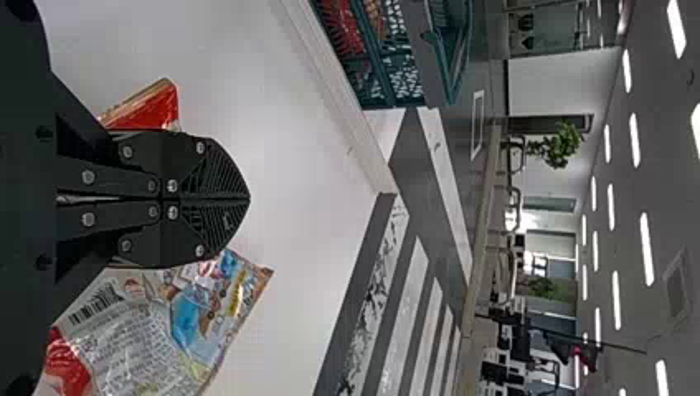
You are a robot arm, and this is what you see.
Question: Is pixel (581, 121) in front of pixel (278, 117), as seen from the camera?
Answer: nope

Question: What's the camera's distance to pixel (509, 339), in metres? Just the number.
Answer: 8.20

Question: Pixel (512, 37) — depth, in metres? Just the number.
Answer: 8.61

